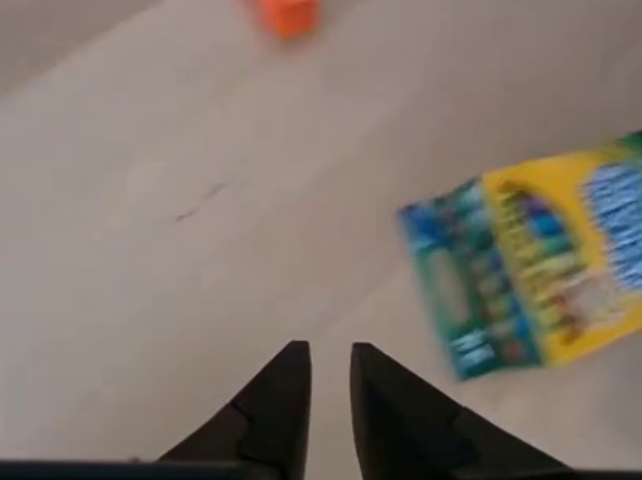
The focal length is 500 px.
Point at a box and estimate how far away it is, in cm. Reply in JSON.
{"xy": [579, 246], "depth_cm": 17.7}
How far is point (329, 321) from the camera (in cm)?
18.6
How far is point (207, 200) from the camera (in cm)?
18.6
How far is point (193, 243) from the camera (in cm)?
18.3
